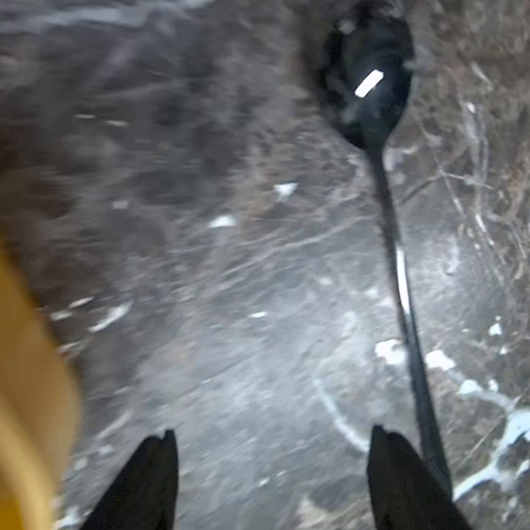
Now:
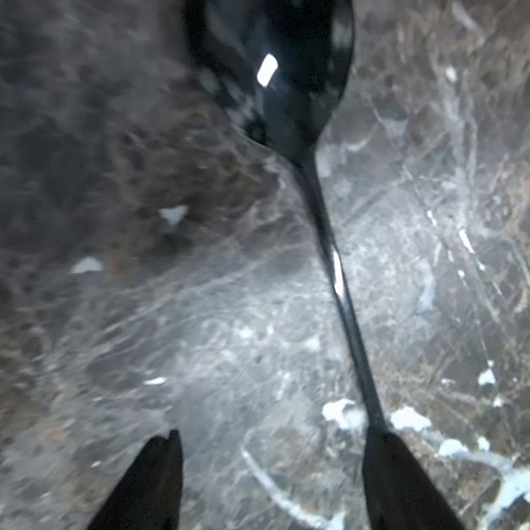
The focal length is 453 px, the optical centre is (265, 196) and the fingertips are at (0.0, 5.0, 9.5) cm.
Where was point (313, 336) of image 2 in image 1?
[373, 286]
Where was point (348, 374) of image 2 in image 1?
[396, 320]
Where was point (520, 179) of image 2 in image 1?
[516, 181]
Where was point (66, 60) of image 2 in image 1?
[230, 81]
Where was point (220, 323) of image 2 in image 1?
[308, 272]
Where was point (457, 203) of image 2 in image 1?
[474, 194]
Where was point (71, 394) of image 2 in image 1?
[196, 320]
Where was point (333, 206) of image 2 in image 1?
[393, 191]
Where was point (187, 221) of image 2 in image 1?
[294, 194]
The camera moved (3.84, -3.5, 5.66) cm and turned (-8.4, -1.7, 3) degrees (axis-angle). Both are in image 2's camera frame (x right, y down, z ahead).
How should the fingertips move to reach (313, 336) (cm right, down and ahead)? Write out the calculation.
Match in image 1: (373, 286)
Lens distortion: small
Corrected for the turn = (373, 286) rotated by (8.4, 1.7, -3) degrees = (388, 213)
Shift in y = 213 - 336 = -123 px
Pixels from centre = 213 - 196 = 17 px
Depth = (focal length * move down - pixels from centre * move ahead) / shift = (453 * (-3.5) - 17 * 5.66) / (-123) = (-1585.5 - 96.22) / (-123) = -1681.72 / (-123) = 13.7 cm
Right of the camera: about 1.4 cm
Down from the camera: about 4.0 cm
Offset = (right, down, depth) - fingertips = (1.4, 4.0, 13.7) - (0.0, 5.0, 9.5) = (1.4, -1.0, 4.2) cm
Between the fingers? no
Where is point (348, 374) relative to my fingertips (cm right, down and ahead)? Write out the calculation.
Match in image 1: (396, 320)
Lens distortion: small
Corrected for the turn = (396, 320) rotated by (8.4, 1.7, -3) degrees = (411, 245)
Shift in y = 245 - 374 = -129 px
Pixels from centre = 245 - 196 = 49 px
Depth = (focal length * move down - pixels from centre * move ahead) / shift = (453 * (-3.5) - 49 * 5.66) / (-129) = (-1585.5 - 277.34) / (-129) = -1862.84 / (-129) = 14.4 cm
Right of the camera: about 2.6 cm
Down from the camera: about 5.3 cm
Offset = (right, down, depth) - fingertips = (2.6, 5.3, 14.4) - (0.0, 5.0, 9.5) = (2.6, 0.3, 4.9) cm
Between the fingers? no
